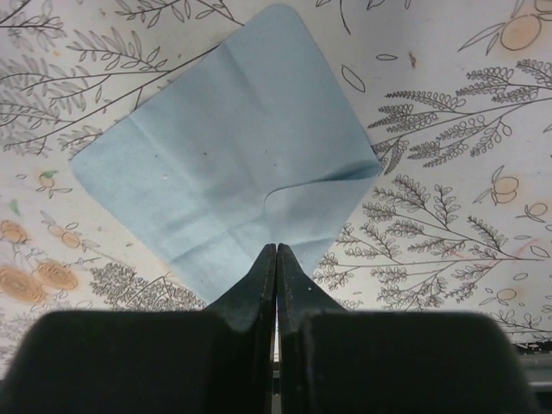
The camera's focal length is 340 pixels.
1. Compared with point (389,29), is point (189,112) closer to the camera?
no
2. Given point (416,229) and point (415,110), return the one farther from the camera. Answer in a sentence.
Point (416,229) is more distant.
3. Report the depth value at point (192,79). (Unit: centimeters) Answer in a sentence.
The depth is 13.7 centimetres.
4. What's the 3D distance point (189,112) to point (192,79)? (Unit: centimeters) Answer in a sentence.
They're about 1.4 centimetres apart.
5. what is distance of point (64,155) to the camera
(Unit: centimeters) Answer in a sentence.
I'd estimate 16.9 centimetres.
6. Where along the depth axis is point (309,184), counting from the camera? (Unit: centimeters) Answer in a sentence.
I'd estimate 15.6 centimetres.
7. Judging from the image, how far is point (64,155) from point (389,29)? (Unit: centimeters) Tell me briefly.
roughly 16.0 centimetres
